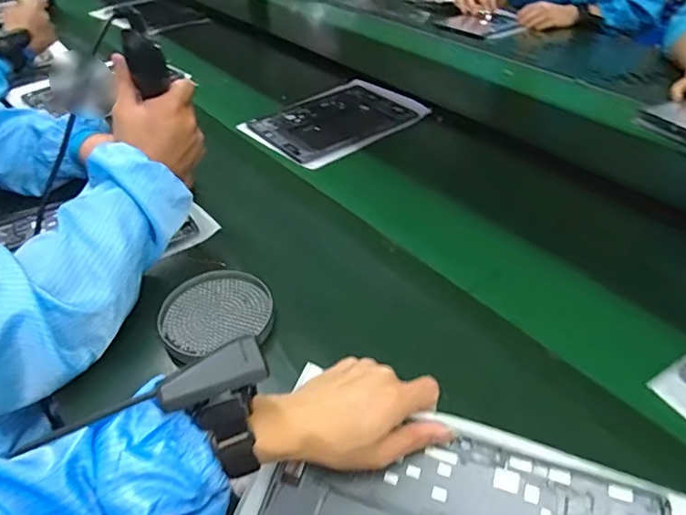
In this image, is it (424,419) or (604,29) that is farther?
(604,29)

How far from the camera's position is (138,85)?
535 millimetres

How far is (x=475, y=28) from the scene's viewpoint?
145.4 cm

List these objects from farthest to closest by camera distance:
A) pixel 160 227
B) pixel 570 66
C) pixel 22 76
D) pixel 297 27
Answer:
1. pixel 297 27
2. pixel 570 66
3. pixel 22 76
4. pixel 160 227

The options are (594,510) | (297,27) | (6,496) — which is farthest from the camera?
(297,27)

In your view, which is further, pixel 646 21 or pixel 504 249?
pixel 646 21

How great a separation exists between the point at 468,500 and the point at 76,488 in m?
0.25

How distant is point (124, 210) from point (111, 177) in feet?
0.13

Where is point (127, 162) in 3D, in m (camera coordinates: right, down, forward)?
(-0.221, -0.098, 0.516)

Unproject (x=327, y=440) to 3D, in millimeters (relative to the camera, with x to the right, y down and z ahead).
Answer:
(-10, 124, 344)

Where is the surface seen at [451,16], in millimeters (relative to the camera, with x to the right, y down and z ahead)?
(310, -690, 1470)

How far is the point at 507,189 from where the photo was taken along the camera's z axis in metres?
0.81

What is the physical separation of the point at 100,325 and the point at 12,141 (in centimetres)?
37.7

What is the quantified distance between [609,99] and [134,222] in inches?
34.36

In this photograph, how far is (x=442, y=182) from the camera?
81.5cm

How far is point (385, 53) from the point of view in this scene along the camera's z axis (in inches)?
82.15

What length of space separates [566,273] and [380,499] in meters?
0.52

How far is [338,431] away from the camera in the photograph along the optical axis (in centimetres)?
34.6

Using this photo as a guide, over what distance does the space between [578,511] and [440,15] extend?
147.1cm

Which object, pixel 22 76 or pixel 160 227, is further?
pixel 22 76

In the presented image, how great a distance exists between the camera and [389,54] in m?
2.08

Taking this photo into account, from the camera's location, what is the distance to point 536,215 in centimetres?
79.5

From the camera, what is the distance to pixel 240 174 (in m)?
0.64
